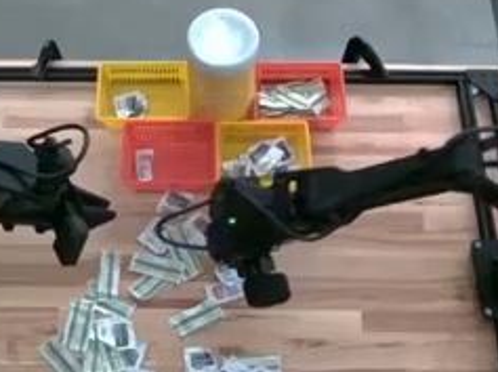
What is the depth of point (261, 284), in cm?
93.3
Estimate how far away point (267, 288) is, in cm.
93.5
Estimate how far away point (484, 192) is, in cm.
70.4
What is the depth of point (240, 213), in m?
0.84
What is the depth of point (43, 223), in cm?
82.8
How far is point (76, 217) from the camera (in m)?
0.79
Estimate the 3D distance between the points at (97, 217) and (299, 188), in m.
0.26
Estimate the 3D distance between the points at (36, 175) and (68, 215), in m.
0.06
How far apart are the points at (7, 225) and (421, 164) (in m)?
0.48
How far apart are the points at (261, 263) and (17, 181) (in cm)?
38.7
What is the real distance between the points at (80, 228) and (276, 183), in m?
0.25
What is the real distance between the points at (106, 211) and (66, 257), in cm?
10.6
